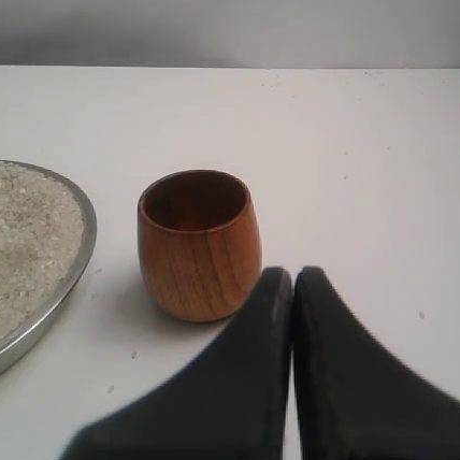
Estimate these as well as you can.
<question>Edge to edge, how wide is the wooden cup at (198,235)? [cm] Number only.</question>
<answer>7.4</answer>
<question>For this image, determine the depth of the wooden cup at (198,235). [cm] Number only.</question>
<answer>30.0</answer>
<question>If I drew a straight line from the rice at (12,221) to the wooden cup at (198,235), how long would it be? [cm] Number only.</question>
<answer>16.8</answer>
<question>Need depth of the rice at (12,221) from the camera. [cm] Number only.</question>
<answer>38.3</answer>
